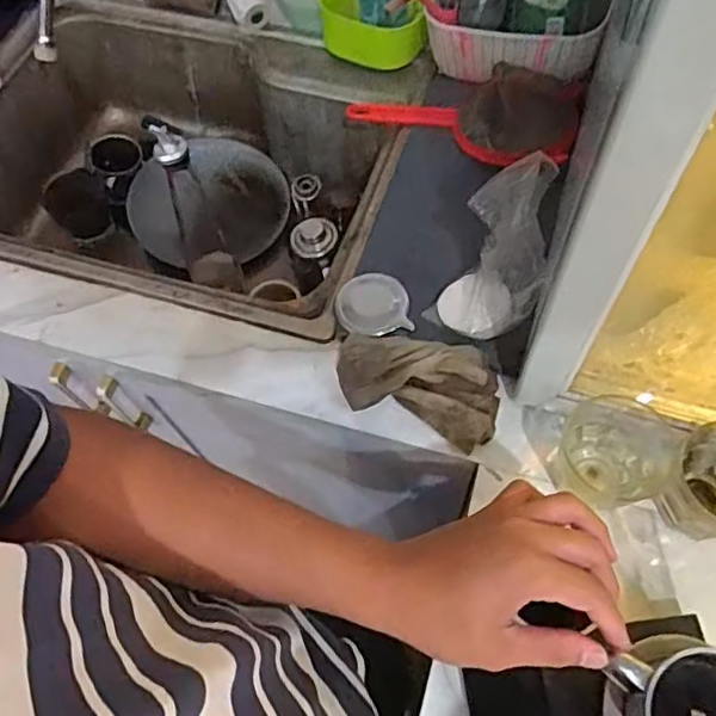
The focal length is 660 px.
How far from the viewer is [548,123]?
0.683 metres

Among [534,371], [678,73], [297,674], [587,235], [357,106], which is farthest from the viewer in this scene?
[357,106]

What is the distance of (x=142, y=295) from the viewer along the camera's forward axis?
2.302ft

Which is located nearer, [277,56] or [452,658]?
[452,658]

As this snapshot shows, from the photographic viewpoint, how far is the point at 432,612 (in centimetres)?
37.3

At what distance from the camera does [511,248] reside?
0.590 meters

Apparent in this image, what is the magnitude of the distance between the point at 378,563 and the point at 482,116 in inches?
20.73

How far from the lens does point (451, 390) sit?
0.600m

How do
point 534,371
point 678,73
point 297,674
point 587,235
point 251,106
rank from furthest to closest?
point 251,106, point 534,371, point 587,235, point 297,674, point 678,73

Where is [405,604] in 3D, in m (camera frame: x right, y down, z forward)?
(0.027, 0.139, 0.375)

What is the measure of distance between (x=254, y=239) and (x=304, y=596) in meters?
0.717

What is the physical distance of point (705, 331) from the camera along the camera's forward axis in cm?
44.1

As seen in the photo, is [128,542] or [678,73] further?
[128,542]

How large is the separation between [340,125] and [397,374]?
17.09 inches

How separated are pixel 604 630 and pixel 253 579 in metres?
0.200

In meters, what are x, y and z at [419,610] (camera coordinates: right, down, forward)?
(0.035, 0.142, 0.374)

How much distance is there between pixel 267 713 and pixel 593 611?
18.6 centimetres

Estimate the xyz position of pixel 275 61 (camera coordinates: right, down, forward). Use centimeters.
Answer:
(-10.9, -38.9, 87.0)

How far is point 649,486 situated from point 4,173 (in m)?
0.864

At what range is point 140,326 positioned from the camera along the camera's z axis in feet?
2.249

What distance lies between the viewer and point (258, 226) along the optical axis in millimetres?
1012

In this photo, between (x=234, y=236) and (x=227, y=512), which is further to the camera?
(x=234, y=236)

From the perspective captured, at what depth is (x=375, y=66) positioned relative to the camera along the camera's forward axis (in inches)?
33.23
